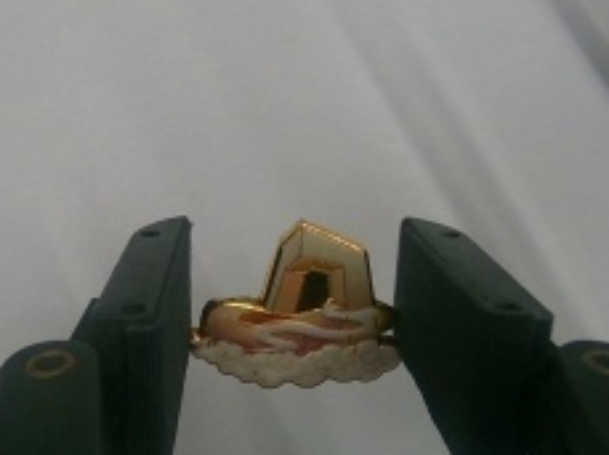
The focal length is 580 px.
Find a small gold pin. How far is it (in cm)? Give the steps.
Pixel: (299, 336)
Edge pixels: (203, 313), (372, 297)
Size in the image = √((372 − 203)² + (313 − 297)²) = 170 px
Real size ≈ 2.8 cm
Depth = focal length × real size / size in the image = 580 × 2.8 / 170 = 9.6 cm
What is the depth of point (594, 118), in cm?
18.1
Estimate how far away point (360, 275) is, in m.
0.096
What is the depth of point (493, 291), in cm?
7.5
